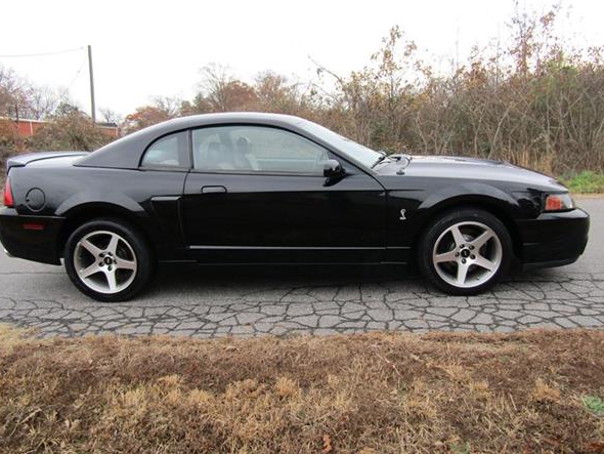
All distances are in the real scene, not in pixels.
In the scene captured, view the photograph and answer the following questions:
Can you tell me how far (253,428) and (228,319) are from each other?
55.4 inches

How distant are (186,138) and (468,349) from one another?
262 cm

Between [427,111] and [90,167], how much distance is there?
31.7 feet

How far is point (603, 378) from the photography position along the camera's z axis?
2.36 meters

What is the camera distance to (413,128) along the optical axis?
472 inches

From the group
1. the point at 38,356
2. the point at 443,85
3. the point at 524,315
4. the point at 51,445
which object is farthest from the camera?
the point at 443,85

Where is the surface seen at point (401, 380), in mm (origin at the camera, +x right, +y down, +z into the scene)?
(516, 793, 2423)

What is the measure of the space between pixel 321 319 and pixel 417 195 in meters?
1.19

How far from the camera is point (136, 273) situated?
3831 millimetres

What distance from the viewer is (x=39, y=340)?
3.09m

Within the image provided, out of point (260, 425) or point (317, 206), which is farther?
point (317, 206)

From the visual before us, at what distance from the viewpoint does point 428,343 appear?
2.82 meters

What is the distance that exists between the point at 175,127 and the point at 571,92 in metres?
10.2

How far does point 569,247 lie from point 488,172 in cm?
85

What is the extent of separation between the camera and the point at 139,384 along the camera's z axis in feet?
8.10

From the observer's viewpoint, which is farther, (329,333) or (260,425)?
(329,333)

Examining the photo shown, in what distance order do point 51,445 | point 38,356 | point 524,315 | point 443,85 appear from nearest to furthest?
point 51,445
point 38,356
point 524,315
point 443,85

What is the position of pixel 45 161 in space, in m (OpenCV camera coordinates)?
(-2.25, -0.58, 4.08)

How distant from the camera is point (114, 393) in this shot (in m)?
2.41

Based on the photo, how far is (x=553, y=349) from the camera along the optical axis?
8.75 feet

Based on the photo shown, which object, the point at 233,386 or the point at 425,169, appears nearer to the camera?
the point at 233,386

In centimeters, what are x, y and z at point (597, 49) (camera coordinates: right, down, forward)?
(672, -403, 1069)

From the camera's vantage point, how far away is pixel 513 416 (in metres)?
2.11
